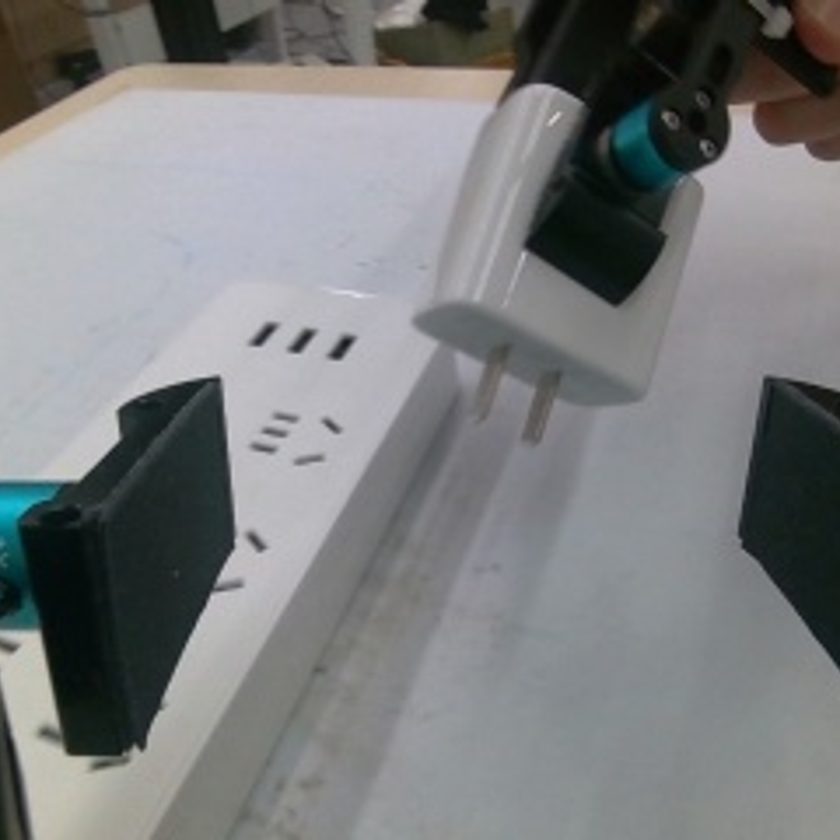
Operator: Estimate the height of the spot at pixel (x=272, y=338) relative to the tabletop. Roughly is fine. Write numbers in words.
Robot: Three centimetres
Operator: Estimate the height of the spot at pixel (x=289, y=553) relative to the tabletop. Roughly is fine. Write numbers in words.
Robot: Three centimetres
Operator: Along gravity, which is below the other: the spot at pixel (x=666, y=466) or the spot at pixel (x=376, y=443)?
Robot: The spot at pixel (x=666, y=466)
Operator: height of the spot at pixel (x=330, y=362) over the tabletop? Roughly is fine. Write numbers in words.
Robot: Three centimetres
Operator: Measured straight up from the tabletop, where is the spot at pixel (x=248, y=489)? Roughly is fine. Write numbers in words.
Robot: Three centimetres
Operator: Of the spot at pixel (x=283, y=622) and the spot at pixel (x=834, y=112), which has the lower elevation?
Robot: The spot at pixel (x=283, y=622)
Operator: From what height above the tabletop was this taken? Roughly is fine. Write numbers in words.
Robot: Seventeen centimetres
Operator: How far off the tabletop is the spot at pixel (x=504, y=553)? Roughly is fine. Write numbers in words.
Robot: Zero centimetres
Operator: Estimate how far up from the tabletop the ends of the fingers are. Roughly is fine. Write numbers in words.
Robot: Nine centimetres
